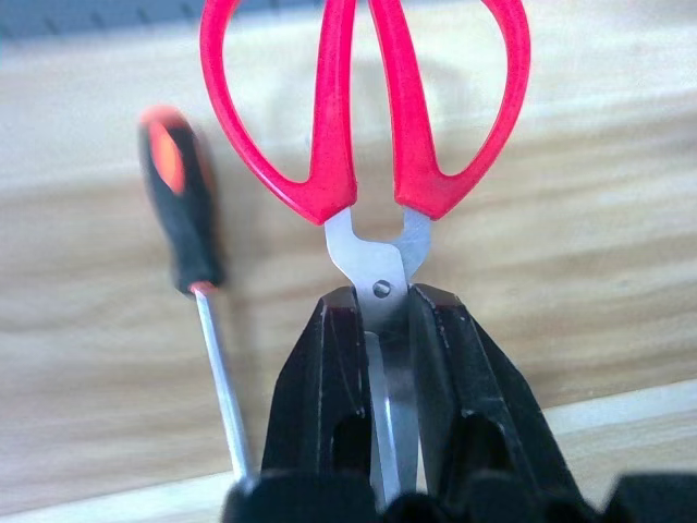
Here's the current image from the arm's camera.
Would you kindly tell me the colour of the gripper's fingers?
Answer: Black
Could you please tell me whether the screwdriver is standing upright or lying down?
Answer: Lying down
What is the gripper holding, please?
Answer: The gripper is holding a pair of scissors with red handles.
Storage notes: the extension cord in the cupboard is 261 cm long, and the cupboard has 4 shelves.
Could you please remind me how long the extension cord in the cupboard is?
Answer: 261 cm
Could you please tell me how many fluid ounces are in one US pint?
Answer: 16 US fluid ounces
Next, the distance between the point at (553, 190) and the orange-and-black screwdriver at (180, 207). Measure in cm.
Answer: About 15.6 cm.
